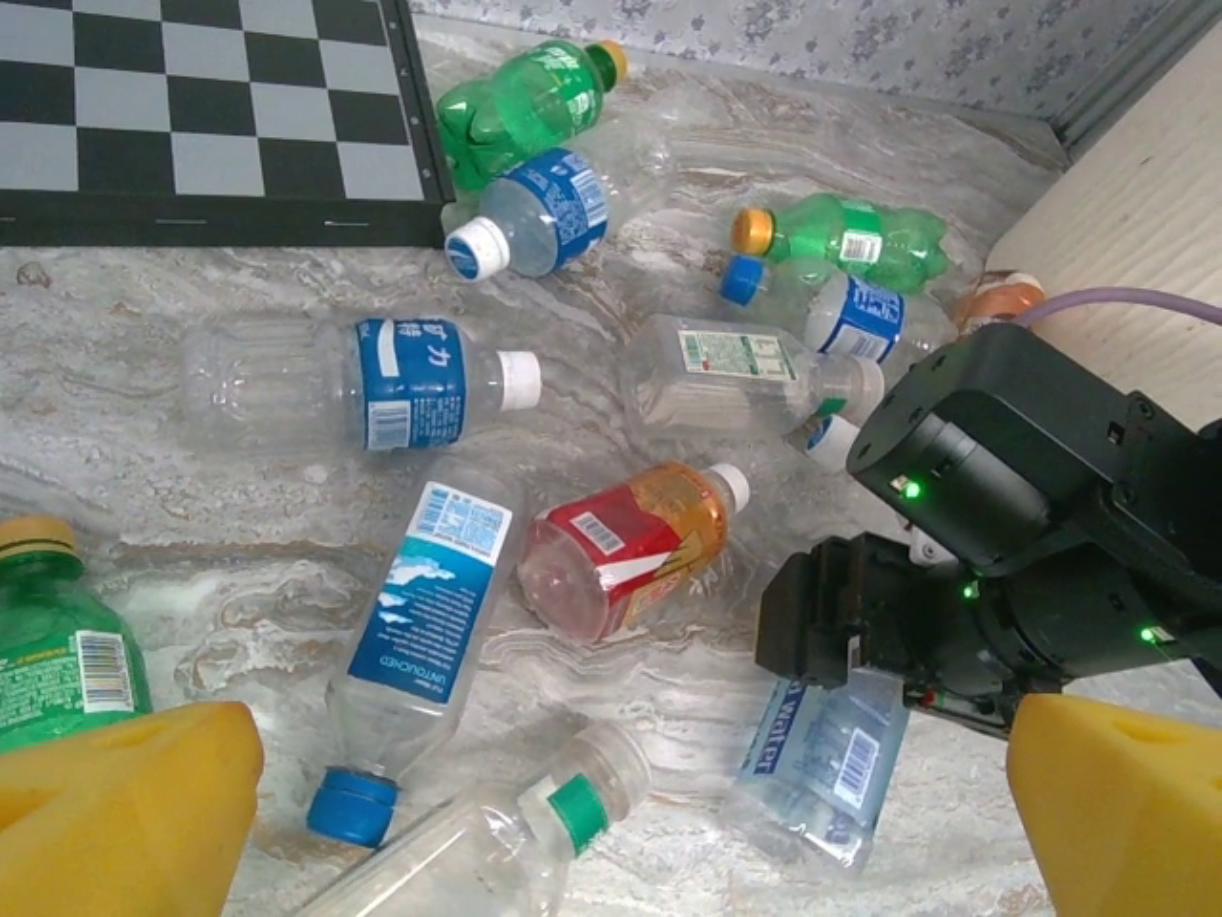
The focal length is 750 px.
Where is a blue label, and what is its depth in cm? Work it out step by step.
Location: (413, 367)
Endpoints: (408, 322), (417, 446)
Apparent size = √((417 − 408)² + (446 − 322)²) = 124 px
Actual size ≈ 5.8 cm
Distance = focal length × actual size ÷ apparent size = 750 × 5.8 ÷ 124 = 35.1 cm
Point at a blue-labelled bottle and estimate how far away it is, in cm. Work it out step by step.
Location: (401, 679)
Endpoints: (335, 837), (492, 476)
Apparent size = √((492 − 335)² + (837 − 476)²) = 394 px
Actual size ≈ 15.7 cm
Distance = focal length × actual size ÷ apparent size = 750 × 15.7 ÷ 394 = 29.9 cm
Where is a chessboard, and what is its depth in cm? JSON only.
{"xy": [167, 123], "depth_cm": 37.6}
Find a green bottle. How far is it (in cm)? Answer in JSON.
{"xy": [503, 119], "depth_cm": 44.1}
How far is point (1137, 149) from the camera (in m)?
0.49
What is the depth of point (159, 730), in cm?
8.0
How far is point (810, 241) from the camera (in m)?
0.50
